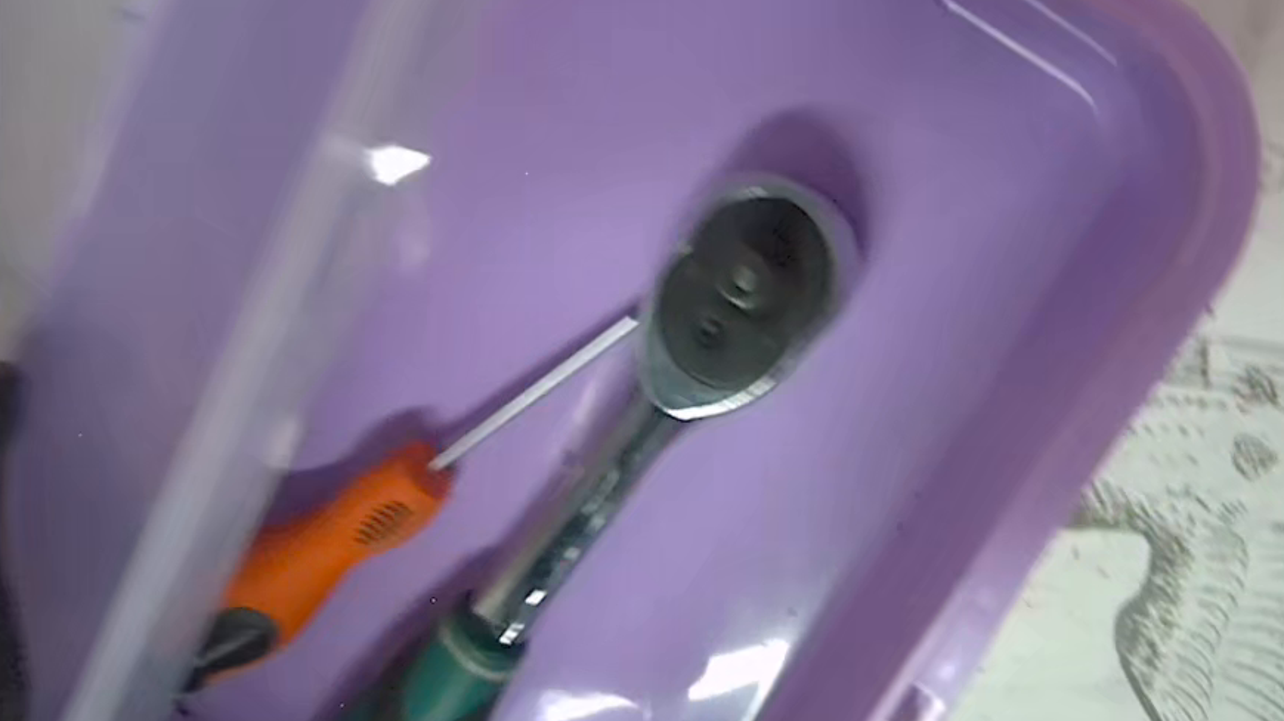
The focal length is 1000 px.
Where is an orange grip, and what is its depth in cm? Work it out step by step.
Location: (311, 551)
Opposite edges: (247, 609), (432, 455)
Apparent size = sqrt((432 - 247)**2 + (609 - 455)**2) = 241 px
Real size ~ 5.7 cm
Depth = focal length * real size / apparent size = 1000 * 5.7 / 241 = 23.7 cm
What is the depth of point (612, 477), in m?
0.220
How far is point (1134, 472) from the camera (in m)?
0.199
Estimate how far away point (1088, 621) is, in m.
0.205
